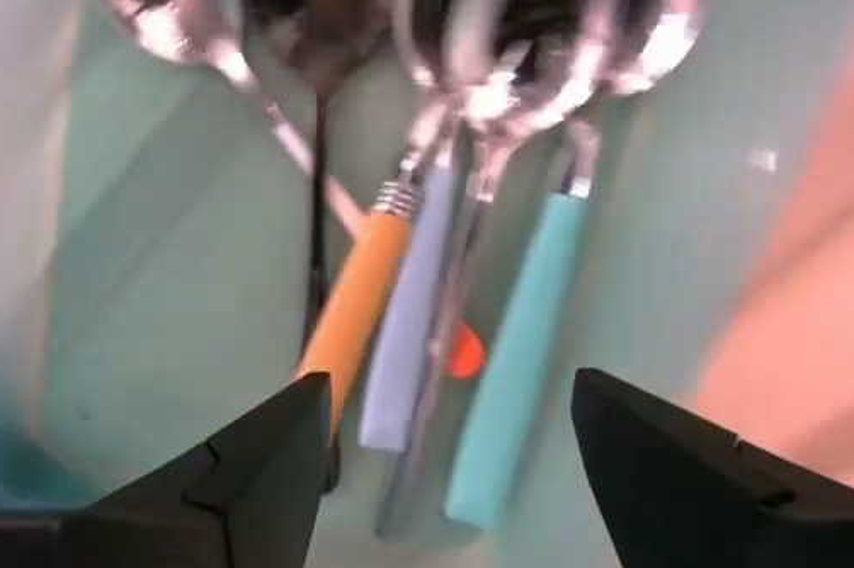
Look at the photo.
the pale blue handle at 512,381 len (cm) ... 11.0
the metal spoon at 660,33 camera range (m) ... 0.150
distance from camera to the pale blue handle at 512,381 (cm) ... 17.2
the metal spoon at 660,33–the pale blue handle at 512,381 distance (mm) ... 108
